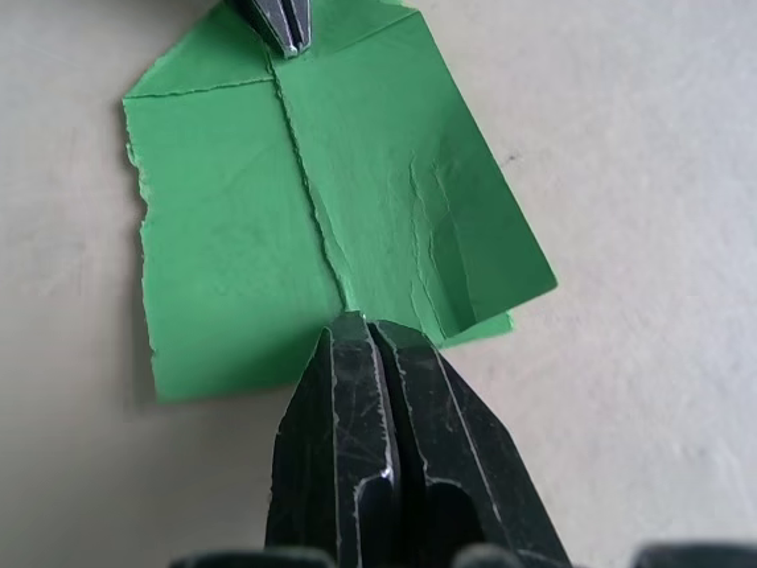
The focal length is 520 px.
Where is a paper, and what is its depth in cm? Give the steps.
Pixel: (324, 182)
Edges: (148, 206), (476, 129)
Apparent span = √((476 - 148)² + (206 - 129)²) = 337 px
Physical span ≈ 7.9 cm
Distance = focal length × physical span / apparent span = 520 × 7.9 / 337 = 12.2 cm
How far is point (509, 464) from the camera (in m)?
0.062
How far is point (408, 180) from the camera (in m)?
0.118
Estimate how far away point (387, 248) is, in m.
0.113
